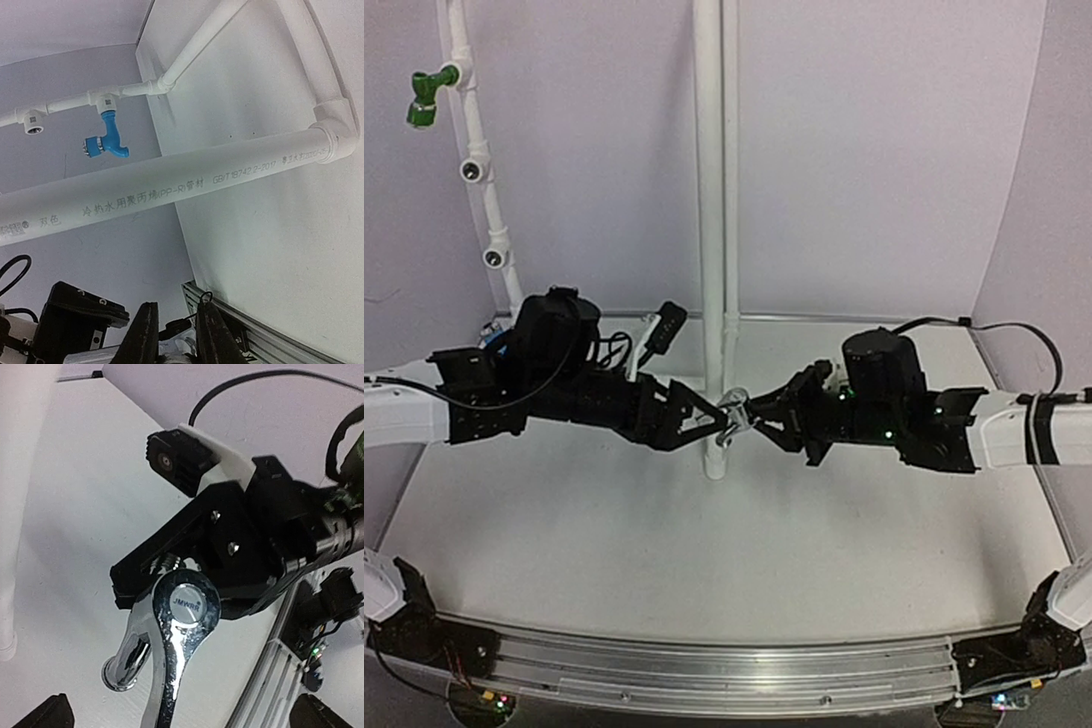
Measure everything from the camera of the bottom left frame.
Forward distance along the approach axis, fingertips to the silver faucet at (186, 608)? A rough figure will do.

around 0.03 m

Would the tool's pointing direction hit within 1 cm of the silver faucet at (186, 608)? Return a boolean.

false

